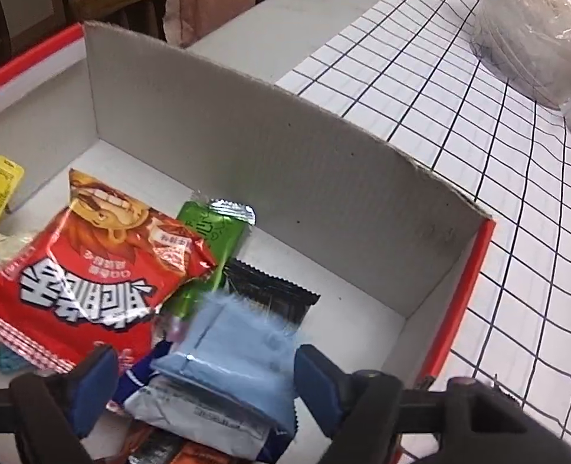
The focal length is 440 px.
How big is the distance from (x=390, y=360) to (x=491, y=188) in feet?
0.717

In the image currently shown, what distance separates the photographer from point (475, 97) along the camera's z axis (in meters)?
0.478

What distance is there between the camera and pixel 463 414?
3.07 inches

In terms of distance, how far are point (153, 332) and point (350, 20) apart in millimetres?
498

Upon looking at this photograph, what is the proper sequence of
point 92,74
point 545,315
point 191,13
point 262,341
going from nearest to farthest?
point 262,341, point 92,74, point 545,315, point 191,13

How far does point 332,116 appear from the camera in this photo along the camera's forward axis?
0.217 meters

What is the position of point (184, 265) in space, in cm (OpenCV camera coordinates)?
(-5.2, 1.7, 22.1)

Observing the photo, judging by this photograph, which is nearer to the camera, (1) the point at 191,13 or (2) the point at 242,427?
(2) the point at 242,427

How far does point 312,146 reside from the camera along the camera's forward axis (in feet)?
0.771

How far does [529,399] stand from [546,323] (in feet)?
0.227

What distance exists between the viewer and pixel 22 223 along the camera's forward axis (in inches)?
10.68

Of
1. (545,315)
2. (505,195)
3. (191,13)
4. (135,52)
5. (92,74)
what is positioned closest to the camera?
(135,52)

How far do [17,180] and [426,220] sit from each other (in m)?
0.244

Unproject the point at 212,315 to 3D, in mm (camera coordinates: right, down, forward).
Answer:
(-25, 29, 148)

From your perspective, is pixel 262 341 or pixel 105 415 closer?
pixel 262 341

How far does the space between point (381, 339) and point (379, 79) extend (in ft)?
0.980

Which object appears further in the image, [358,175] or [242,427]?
[358,175]

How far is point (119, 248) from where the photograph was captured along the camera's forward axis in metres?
0.206

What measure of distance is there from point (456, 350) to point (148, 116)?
263mm

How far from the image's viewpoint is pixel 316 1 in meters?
0.562

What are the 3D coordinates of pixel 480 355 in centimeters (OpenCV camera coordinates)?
(13.8, 8.2, 27.5)

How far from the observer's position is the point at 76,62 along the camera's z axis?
26.2 centimetres

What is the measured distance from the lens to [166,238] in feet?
0.732
